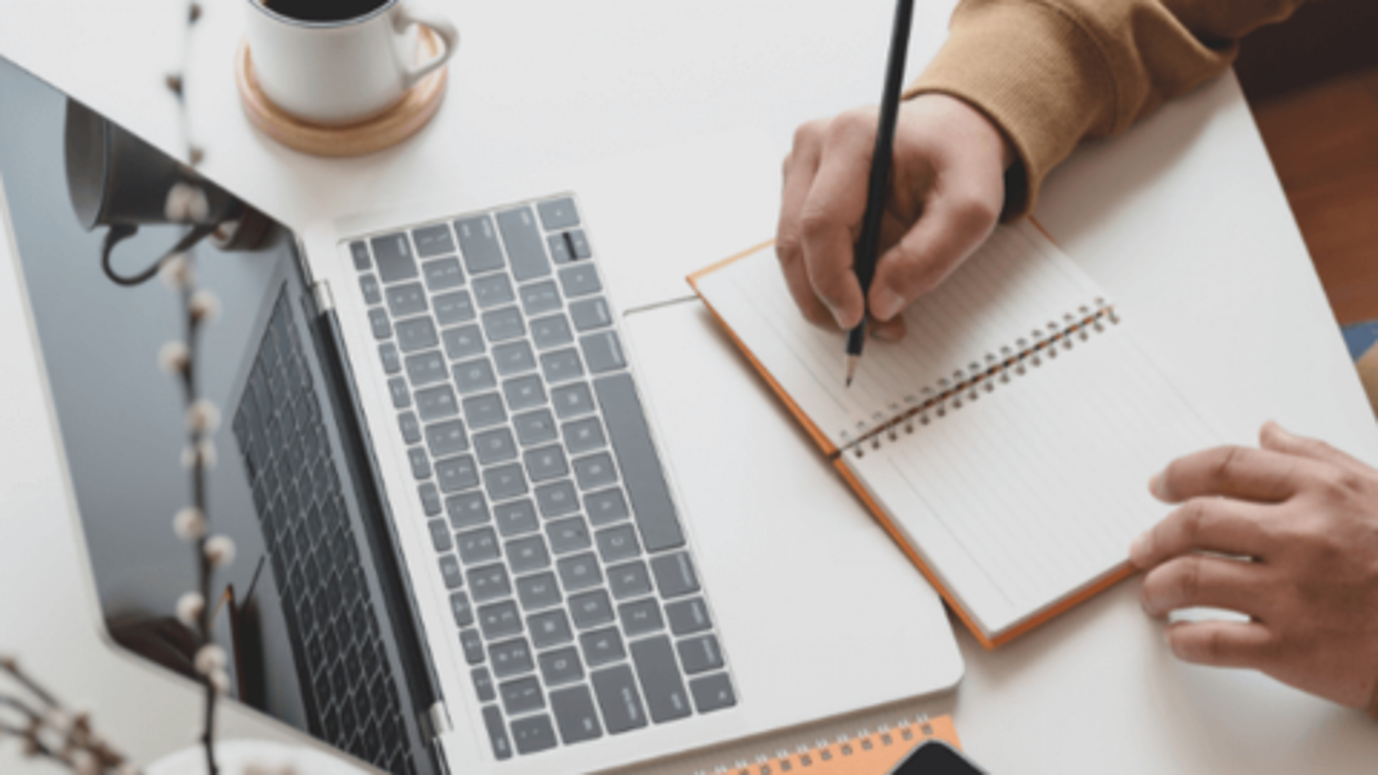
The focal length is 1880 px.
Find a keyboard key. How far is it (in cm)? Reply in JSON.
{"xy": [638, 463], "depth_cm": 86.8}
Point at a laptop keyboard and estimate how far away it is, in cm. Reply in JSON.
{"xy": [541, 480], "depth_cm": 86.1}
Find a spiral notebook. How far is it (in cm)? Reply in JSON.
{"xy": [983, 423], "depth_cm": 87.5}
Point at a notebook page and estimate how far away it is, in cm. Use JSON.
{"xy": [928, 345], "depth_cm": 89.6}
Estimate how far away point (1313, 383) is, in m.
0.894
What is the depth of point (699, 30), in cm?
97.6
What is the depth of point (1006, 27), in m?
0.927
